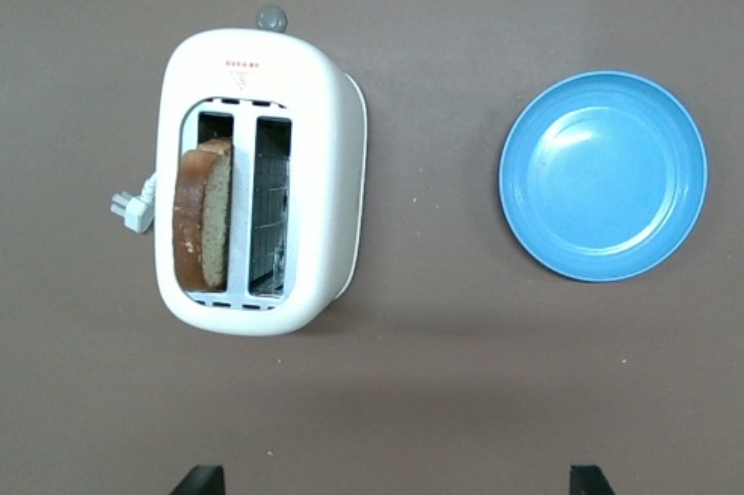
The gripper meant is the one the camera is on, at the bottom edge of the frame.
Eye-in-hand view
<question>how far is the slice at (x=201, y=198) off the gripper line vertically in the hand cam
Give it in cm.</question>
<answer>up: 8.1</answer>
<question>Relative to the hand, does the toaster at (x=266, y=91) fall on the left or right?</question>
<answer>left</answer>
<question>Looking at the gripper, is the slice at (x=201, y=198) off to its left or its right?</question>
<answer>left</answer>
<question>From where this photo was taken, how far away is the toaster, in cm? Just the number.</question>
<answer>40.2</answer>
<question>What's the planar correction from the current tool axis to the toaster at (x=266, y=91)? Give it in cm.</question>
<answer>left: 10.7, up: 15.5</answer>
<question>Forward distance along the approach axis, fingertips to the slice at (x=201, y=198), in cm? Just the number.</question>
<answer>21.4</answer>
